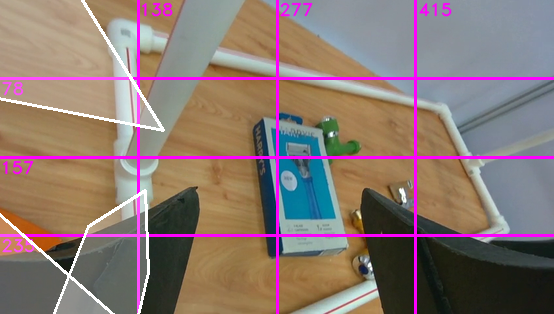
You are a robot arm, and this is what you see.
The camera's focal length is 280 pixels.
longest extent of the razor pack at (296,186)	20.2cm
